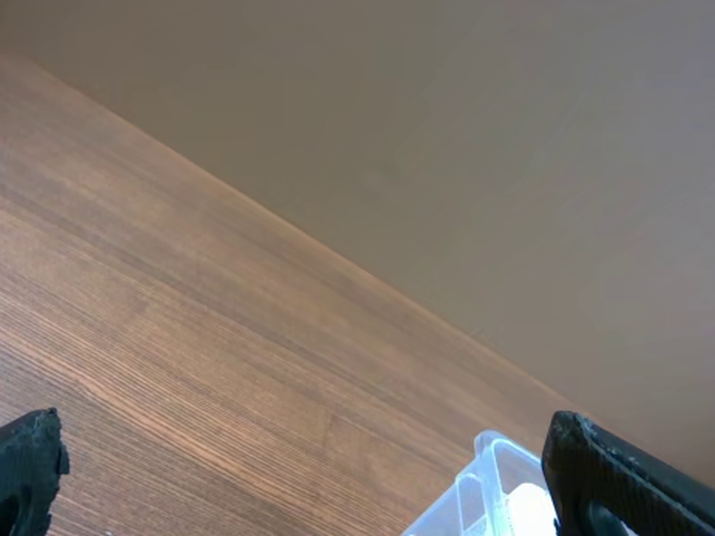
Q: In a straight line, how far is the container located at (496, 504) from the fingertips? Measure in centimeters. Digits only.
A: 19.6
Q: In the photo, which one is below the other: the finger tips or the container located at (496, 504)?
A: the container located at (496, 504)
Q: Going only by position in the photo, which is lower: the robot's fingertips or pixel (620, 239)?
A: the robot's fingertips
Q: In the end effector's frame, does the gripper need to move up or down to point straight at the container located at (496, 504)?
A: down
